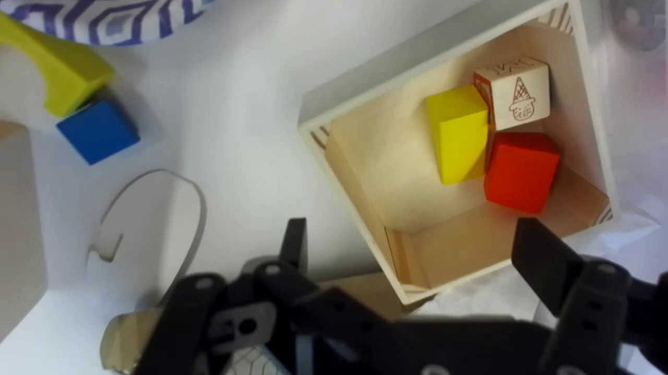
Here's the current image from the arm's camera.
How far does the yellow block at [462, 138] lie from the point of view of this shot? Answer in centimetres.
Answer: 23.0 centimetres
depth of the small wooden box at [407, 61]
Answer in centimetres.
Answer: 18.4 centimetres
Check whether the distance from the camera to the printed pale cube at [521, 96] is below 10 centimetres. Write 1 for yes and 0 for no.
Answer: 0
I want to know how far the red block at [522, 171] is from the camera. Answer in centimetres.
Answer: 22.7 centimetres
